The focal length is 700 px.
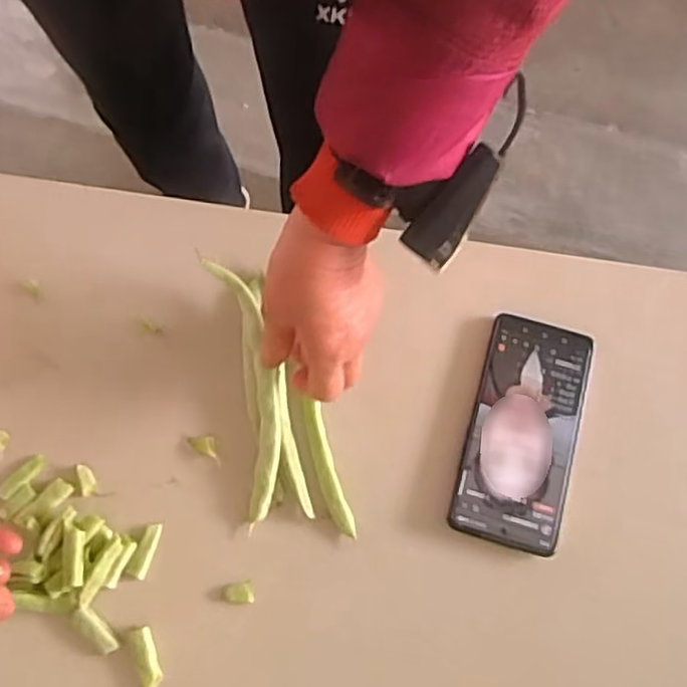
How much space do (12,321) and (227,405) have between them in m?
0.176

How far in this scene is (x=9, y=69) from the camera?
1.203 m

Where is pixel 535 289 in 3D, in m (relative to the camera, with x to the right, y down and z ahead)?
(0.151, -0.042, 0.550)

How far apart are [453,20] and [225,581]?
14.56 inches

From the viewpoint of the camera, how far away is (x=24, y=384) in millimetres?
517

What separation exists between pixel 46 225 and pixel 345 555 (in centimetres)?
33.9

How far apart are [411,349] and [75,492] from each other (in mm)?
262

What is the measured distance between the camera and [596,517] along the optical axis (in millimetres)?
518

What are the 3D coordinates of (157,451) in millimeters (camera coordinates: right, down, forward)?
(-135, 78, 509)

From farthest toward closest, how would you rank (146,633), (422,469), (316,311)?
1. (422,469)
2. (146,633)
3. (316,311)

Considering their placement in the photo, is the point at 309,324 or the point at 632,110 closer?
the point at 309,324

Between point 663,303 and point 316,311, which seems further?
point 663,303

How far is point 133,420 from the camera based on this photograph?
0.515m

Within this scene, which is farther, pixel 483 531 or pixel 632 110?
pixel 632 110

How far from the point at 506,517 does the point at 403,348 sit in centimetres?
14.4

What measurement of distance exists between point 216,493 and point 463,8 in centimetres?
34.5

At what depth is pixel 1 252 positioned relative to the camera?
535 millimetres

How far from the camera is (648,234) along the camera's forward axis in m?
1.148

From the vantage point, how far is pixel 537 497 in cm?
48.4

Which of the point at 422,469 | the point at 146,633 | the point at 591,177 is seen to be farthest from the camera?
the point at 591,177

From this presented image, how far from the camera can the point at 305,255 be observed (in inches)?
15.72

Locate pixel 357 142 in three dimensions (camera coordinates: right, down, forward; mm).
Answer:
(7, -102, 356)

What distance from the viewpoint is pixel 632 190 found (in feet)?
3.838
